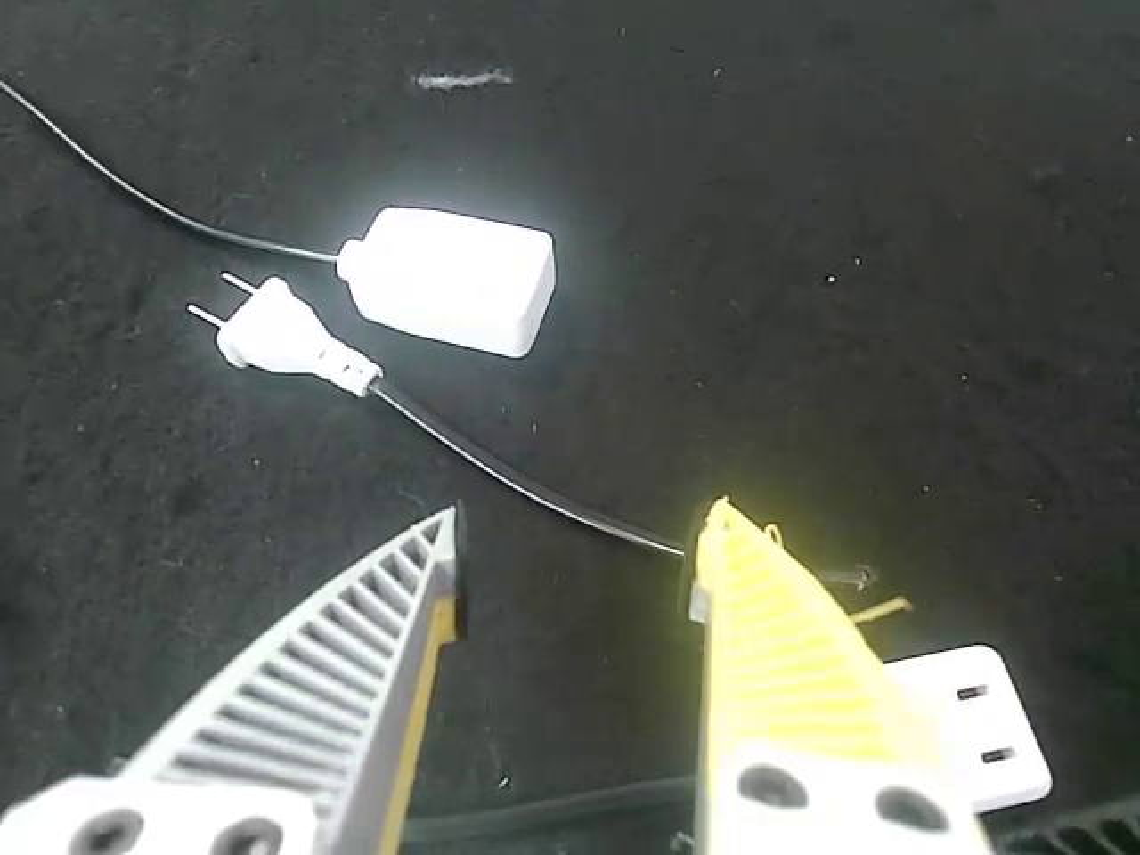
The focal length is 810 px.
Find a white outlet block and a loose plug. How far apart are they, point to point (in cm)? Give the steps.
White outlet block: pixel (446, 280), depth ≈ 20.3 cm
Loose plug: pixel (287, 333), depth ≈ 20.5 cm
Gap across the image ≈ 4.2 cm
Depth gap = 20.5 - 20.3 = 0.2 cm
Distance = √(gap across the image² + depth gap²) = √(4.2² + 0.2²) = 4.2 cm
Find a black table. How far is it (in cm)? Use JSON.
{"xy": [857, 216], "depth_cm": 24.4}
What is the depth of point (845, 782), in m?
0.068
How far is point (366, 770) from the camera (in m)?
0.081
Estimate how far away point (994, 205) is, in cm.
24.7
